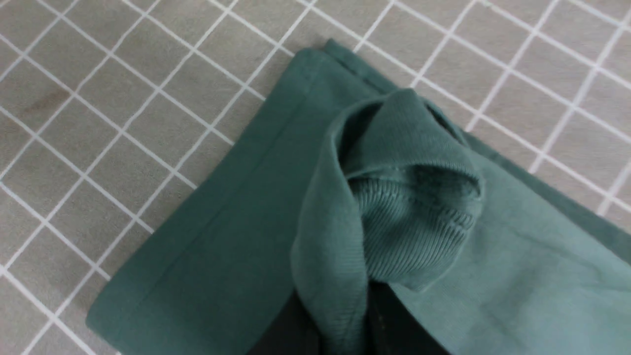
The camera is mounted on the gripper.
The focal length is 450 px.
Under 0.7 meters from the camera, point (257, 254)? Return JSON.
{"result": true}
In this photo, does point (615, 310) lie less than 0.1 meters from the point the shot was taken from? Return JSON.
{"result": false}
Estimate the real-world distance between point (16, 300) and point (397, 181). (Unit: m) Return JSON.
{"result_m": 0.300}
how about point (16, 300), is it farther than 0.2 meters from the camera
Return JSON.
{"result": true}
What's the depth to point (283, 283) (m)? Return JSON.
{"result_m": 0.286}
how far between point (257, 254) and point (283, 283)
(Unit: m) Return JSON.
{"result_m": 0.026}
